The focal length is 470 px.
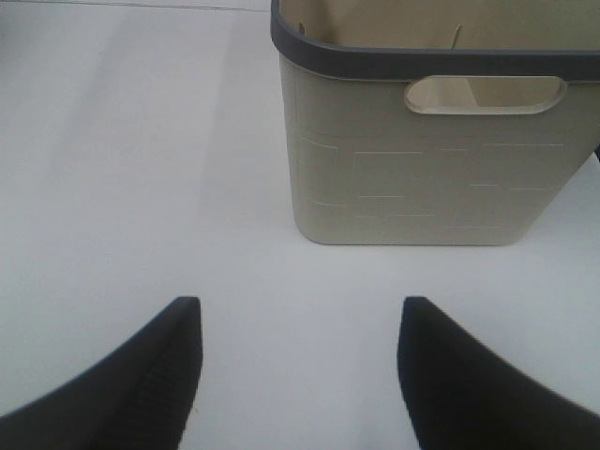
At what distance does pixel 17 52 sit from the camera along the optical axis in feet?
1.724

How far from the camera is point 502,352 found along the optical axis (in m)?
0.319

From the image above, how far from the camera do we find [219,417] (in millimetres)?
289

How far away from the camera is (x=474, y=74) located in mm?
226

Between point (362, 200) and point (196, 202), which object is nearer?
point (362, 200)

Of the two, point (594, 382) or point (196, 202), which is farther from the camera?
point (196, 202)

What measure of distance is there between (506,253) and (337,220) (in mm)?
140

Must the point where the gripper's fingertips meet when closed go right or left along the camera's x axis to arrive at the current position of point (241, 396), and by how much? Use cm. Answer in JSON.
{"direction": "left", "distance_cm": 3.7}

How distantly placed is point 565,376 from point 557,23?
0.777ft

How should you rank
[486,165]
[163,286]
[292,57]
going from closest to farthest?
[292,57]
[486,165]
[163,286]

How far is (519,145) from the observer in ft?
0.887

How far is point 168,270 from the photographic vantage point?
0.353 metres

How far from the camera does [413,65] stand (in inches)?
8.76

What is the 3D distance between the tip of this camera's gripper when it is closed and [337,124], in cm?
16.0

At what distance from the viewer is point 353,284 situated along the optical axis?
1.146 feet

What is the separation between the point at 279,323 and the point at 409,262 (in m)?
0.112

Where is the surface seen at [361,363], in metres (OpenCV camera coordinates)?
(0.041, 0.102, 0.312)

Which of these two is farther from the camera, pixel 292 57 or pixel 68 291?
pixel 68 291

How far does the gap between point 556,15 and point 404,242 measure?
7.44 inches

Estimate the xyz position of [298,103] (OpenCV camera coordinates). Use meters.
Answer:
(-0.001, -0.058, 0.259)

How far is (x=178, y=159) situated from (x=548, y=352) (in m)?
0.330

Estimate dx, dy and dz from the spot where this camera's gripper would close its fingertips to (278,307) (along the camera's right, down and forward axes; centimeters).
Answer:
(-1.5, 4.0, 21.6)

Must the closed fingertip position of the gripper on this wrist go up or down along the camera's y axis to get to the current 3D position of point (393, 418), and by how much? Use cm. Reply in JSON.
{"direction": "down", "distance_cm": 9.8}

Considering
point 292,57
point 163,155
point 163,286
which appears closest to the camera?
point 292,57

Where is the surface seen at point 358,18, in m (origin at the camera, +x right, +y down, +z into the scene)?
(0.055, -0.180, 0.447)

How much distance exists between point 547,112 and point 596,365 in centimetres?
18.1

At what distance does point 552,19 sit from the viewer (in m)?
0.330
